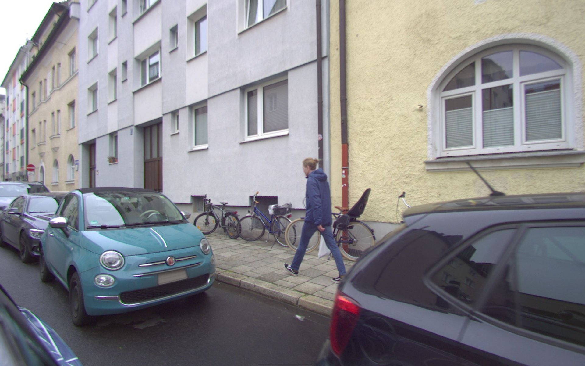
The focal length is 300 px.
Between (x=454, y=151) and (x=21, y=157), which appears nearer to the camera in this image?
(x=454, y=151)

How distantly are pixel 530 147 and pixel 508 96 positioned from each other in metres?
4.26

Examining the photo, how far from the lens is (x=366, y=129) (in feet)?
18.4

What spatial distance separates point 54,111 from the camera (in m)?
21.2

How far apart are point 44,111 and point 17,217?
22428 millimetres

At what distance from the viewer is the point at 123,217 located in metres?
5.14

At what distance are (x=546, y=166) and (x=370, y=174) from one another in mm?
2453

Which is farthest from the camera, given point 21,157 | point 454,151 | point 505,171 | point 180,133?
point 21,157

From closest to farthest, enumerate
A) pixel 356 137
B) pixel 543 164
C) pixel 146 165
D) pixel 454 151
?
pixel 543 164 < pixel 454 151 < pixel 356 137 < pixel 146 165

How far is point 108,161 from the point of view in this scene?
1420 cm

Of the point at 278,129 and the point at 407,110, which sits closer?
the point at 407,110

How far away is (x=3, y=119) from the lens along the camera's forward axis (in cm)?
4031

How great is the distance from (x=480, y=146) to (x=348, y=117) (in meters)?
2.25

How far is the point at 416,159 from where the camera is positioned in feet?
16.4

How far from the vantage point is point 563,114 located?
13.3 ft

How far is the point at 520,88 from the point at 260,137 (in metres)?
5.23

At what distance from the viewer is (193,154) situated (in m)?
9.41

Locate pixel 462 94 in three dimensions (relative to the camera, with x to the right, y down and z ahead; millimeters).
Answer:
(2769, -1353, 4834)

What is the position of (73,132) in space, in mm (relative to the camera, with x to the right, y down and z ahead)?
(-13168, -2945, 18644)

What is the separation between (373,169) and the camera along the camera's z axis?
18.0 ft

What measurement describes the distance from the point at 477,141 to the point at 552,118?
2.97 feet

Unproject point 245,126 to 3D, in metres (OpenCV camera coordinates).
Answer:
(-1.13, -1.44, 8.04)

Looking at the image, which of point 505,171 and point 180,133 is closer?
point 505,171
